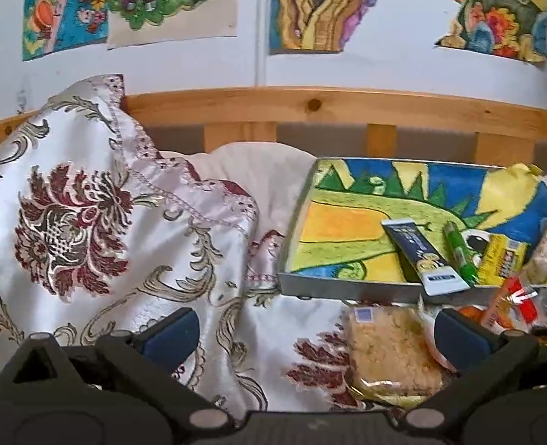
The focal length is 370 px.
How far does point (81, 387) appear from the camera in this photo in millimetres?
68

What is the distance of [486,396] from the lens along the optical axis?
0.060 m

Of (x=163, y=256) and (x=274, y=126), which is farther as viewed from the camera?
(x=274, y=126)

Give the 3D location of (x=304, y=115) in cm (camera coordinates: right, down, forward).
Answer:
(4.6, -16.5, 55.3)

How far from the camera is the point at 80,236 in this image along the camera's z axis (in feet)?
1.174

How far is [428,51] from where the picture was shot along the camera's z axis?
0.546m

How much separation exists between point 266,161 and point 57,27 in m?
0.548

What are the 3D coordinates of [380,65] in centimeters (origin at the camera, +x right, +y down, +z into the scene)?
(17.7, -26.8, 56.9)

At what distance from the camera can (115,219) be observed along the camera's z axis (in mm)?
400

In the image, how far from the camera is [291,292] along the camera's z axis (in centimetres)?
39.6

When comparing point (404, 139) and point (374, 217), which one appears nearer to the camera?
point (374, 217)

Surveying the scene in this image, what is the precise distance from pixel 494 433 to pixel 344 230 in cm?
43.3

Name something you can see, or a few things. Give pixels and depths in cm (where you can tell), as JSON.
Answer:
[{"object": "tray", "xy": [340, 282], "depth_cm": 37.2}, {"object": "blue tube", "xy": [422, 252], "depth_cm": 37.7}, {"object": "bedspread", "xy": [65, 225], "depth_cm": 35.6}, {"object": "clear-wrapped rice cake", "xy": [390, 354]}, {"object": "headboard", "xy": [315, 107], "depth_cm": 54.6}]

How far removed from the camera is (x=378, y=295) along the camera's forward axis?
0.364 m

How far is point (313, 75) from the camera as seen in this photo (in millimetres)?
590

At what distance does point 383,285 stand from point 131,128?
1.326 ft

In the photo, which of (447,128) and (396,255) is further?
(447,128)

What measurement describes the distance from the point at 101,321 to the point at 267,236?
0.803ft
